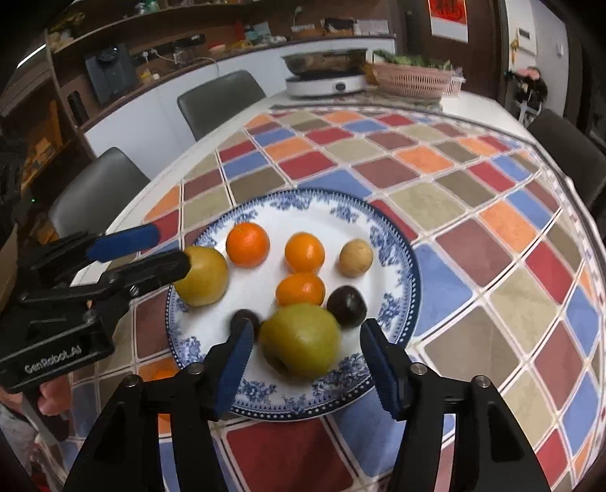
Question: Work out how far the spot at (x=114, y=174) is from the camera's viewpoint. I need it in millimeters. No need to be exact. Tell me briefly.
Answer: Maybe 547 mm.

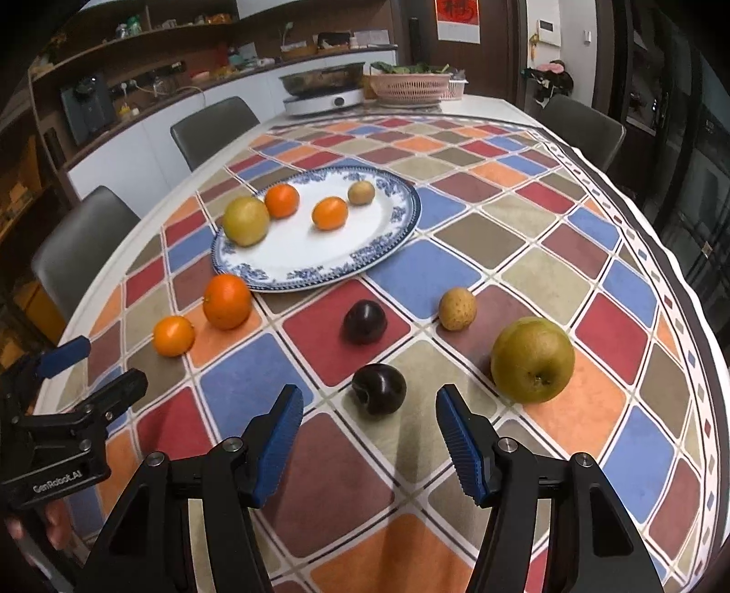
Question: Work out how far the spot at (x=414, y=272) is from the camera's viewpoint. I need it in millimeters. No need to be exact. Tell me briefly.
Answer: Maybe 218 mm.

